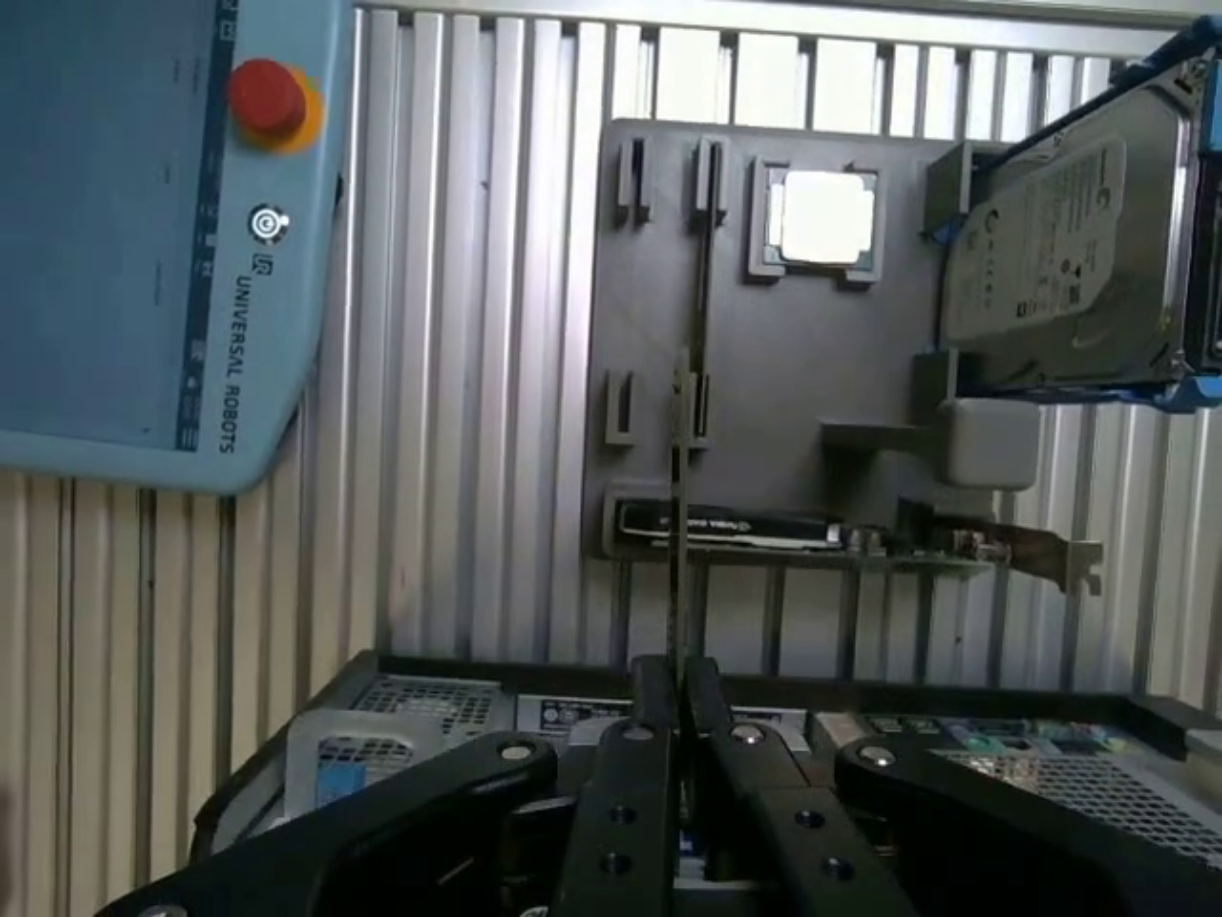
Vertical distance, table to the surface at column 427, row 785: 0.29 m
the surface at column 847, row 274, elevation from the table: 0.02 m
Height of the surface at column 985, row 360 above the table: 0.06 m
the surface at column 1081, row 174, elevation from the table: 0.11 m
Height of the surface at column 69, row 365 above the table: 0.03 m
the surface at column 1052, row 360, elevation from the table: 0.10 m
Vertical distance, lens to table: 0.38 m
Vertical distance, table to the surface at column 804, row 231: 0.02 m
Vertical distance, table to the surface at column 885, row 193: 0.02 m
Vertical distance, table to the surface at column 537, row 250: 0.00 m
